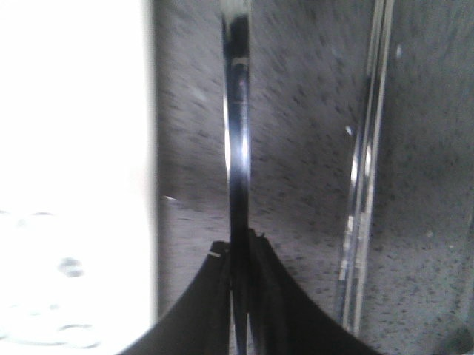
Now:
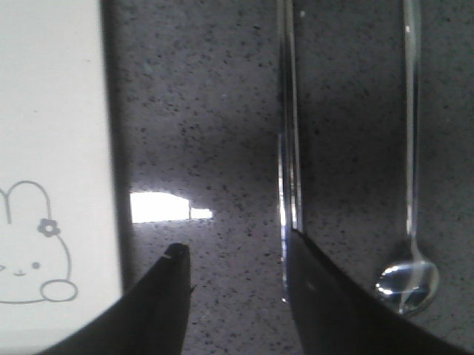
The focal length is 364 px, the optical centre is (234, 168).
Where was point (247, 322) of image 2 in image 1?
out of view
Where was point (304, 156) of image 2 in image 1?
[377, 223]
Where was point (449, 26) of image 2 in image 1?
out of view
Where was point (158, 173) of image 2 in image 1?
[203, 221]
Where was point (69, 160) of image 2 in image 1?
[99, 194]
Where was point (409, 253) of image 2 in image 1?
[469, 341]
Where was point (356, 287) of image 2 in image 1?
on the gripper
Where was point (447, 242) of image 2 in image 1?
out of view
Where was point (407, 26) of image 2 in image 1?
out of view
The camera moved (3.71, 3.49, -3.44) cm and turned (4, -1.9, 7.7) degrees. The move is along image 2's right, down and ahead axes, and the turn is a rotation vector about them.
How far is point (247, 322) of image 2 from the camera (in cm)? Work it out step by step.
Match in image 1: out of view, so can't triangulate
Estimated depth ≈ 21.5 cm
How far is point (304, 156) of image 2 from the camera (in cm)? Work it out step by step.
Match in image 1: (377, 223)
Lens distortion: small
Corrected for the turn = (377, 223) rotated by (-4, 1.9, -7.7) degrees = (401, 229)
Parallax in x = 401 − 304 = 97 px
Pixels from centre = 401 − 234 = 167 px
Depth = (focal length × move right − pixels from centre × move ahead) ÷ parallax = (364 × 3.71 − 167 × (-3.44)) ÷ 97 = (1350.44 − (-574.48)) ÷ 97 = 1924.92 ÷ 97 = 19.8 cm
